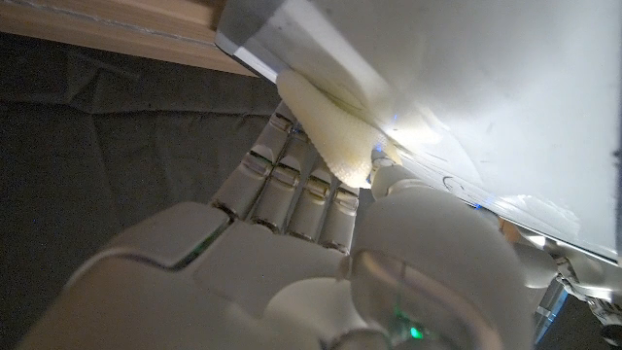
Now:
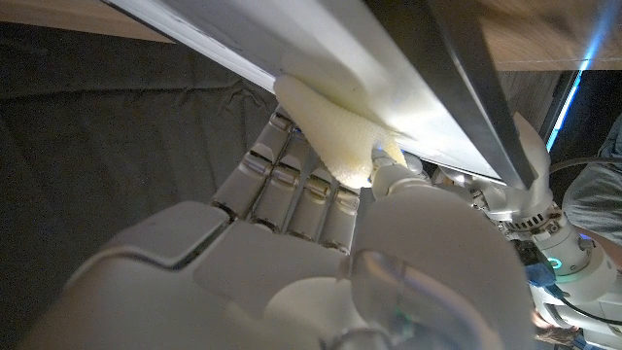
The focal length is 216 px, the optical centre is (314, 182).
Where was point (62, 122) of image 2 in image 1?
[140, 136]
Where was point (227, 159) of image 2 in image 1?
hidden
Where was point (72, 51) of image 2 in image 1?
[159, 77]
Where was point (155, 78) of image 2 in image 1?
[220, 103]
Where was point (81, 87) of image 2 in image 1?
[159, 108]
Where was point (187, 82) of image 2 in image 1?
[245, 108]
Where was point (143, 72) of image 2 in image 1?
[211, 98]
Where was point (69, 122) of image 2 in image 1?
[145, 137]
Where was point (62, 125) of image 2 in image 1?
[139, 139]
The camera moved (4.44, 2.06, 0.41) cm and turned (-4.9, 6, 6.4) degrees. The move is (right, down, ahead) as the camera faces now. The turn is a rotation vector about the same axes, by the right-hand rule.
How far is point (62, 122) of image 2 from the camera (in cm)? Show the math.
In image 1: (140, 136)
Lens distortion: small
With the camera's turn undone = (140, 136) rotated by (4.9, -6, -6.4) degrees = (89, 134)
Parallax in x = 89 - 62 = 27 px
Pixels from centre = 89 - 314 = -225 px
Depth = (focal length * move right - pixels from centre * move ahead) / parallax = (216 * 4.44 - (-225) * 0.41) / 27 = (959.04 - (-92.25)) / 27 = 1051.29 / 27 = 38.9 cm
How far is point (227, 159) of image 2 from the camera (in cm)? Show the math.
In image 1: hidden, so can't triangulate
Depth ~ 57.8 cm
